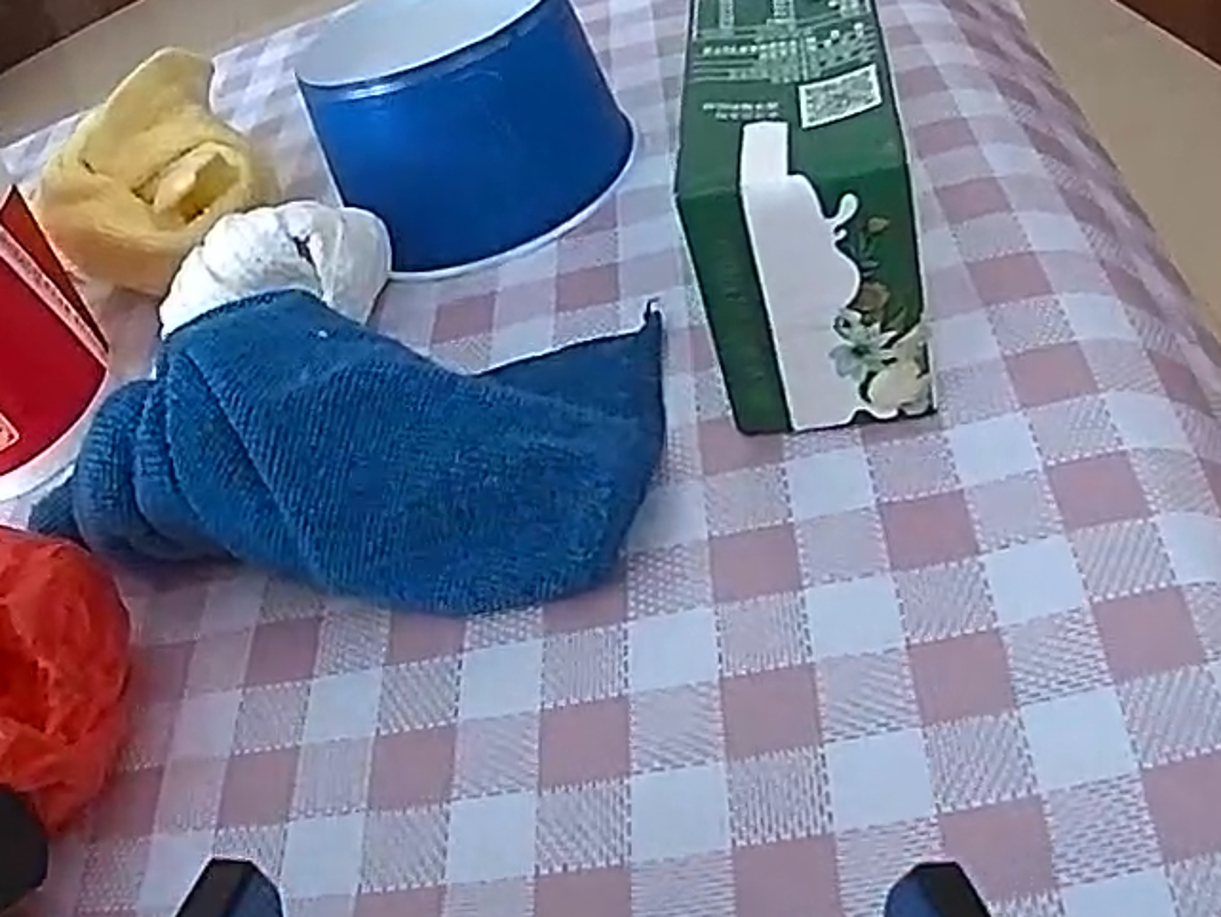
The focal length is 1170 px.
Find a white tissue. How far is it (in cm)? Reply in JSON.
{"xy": [328, 248], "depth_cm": 24.6}
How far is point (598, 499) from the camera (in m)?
0.189
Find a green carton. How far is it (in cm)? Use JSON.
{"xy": [792, 179], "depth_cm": 16.6}
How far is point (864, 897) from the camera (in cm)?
14.9
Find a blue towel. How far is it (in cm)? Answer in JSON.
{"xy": [305, 446], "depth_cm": 19.0}
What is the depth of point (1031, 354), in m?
0.199
